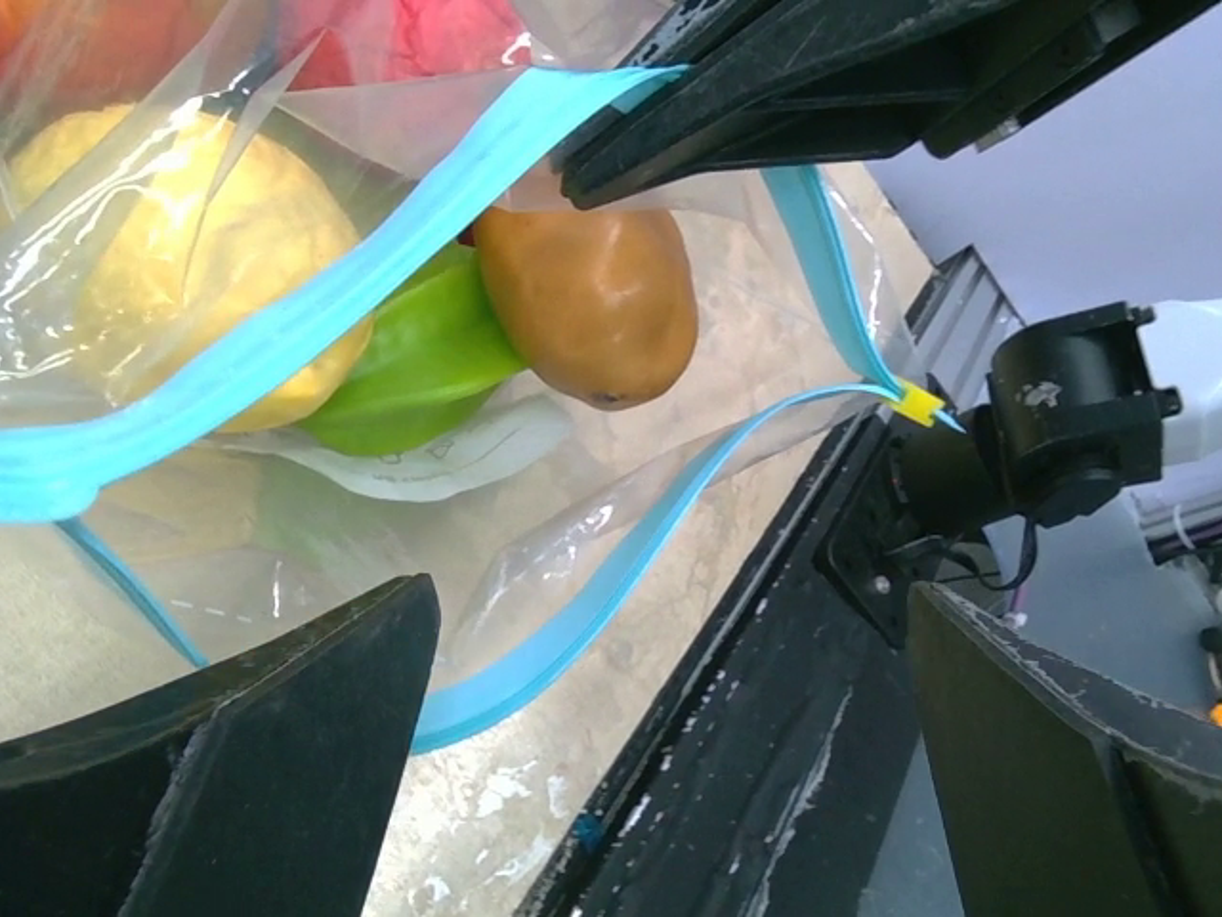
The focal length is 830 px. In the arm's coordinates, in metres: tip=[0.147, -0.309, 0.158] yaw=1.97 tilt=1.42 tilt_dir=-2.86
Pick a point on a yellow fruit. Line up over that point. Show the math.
Yellow fruit: pixel (212, 253)
Where the gripper would land: (546, 656)
Error right in the image: about -0.085 m
Error up in the image: about 0.077 m
Image right, in the arm's axes = (cos(yaw), sin(yaw)) = (cos(1.97), sin(1.97)) = (-0.389, 0.921)
Image up, in the arm's axes = (-sin(yaw), cos(yaw)) = (-0.921, -0.389)
Move = error right * image right + error up * image up = -0.085 * (-0.389, 0.921) + 0.077 * (-0.921, -0.389) = (-0.038, -0.108) m
Goal = tip + move = (0.147, -0.309) + (-0.038, -0.108) = (0.109, -0.417) m
Distance to move = sqrt((-0.038)^2 + (-0.108)^2) = 0.114 m
Lined up before the move (within 0.02 m)? 0.114 >= 0.02, so no
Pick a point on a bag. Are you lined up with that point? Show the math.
Bag: pixel (212, 377)
Where the gripper would land: (546, 656)
Error right in the image: about -0.079 m
Error up in the image: about 0.004 m
Image right, in the arm's axes = (cos(yaw), sin(yaw)) = (cos(1.97), sin(1.97)) = (-0.389, 0.921)
Image up, in the arm's axes = (-sin(yaw), cos(yaw)) = (-0.921, -0.389)
Move = error right * image right + error up * image up = -0.079 * (-0.389, 0.921) + 0.004 * (-0.921, -0.389) = (0.027, -0.074) m
Goal = tip + move = (0.147, -0.309) + (0.027, -0.074) = (0.174, -0.383) m
Distance to move = sqrt(0.027^2 + (-0.074)^2) = 0.079 m
Lined up (within 0.02 m)? 0.079 >= 0.02, so no
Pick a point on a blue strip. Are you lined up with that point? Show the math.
Blue strip: pixel (464, 707)
Where the gripper would land: (546, 656)
Error right in the image: about -0.014 m
Error up in the image: about -0.012 m
Image right, in the arm's axes = (cos(yaw), sin(yaw)) = (cos(1.97), sin(1.97)) = (-0.389, 0.921)
Image up, in the arm's axes = (-sin(yaw), cos(yaw)) = (-0.921, -0.389)
Move = error right * image right + error up * image up = -0.014 * (-0.389, 0.921) + (-0.012) * (-0.921, -0.389) = (0.016, -0.008) m
Goal = tip + move = (0.147, -0.309) + (0.016, -0.008) = (0.163, -0.317) m
Distance to move = sqrt(0.016^2 + (-0.008)^2) = 0.018 m
Lined up (within 0.02 m)? 0.018 < 0.02, so yes
